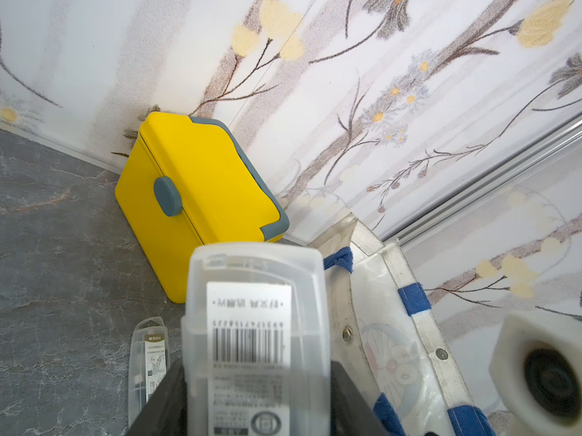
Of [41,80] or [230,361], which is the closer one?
[230,361]

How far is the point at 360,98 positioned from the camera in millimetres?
504

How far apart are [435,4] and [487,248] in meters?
0.51

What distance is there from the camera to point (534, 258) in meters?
0.63

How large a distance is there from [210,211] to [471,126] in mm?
579

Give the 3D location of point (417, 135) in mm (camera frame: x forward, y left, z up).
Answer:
(603, -254, 158)

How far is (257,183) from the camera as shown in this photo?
1.352 ft

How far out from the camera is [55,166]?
0.35 meters

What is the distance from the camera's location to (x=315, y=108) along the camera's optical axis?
0.50 metres

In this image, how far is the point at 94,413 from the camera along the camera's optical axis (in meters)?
0.26

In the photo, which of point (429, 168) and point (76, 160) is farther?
point (429, 168)

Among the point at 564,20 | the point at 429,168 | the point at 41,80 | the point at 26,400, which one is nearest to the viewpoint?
the point at 26,400

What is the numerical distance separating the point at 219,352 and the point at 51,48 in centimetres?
45.1

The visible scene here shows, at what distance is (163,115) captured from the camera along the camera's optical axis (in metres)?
0.34

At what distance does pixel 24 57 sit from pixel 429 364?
63.9 cm

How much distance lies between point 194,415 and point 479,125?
2.380ft

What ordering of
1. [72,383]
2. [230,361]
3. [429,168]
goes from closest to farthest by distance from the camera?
[230,361]
[72,383]
[429,168]

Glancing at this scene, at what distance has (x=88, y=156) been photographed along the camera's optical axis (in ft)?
1.31

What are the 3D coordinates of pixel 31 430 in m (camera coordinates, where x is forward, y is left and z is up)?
(0.217, 0.230, -0.176)

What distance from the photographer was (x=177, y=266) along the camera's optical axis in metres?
0.34

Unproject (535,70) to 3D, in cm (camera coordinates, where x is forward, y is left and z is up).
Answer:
(55.2, -43.2, 25.0)

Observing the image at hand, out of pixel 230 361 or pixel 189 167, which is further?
pixel 189 167

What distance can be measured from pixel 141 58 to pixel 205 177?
0.20 metres
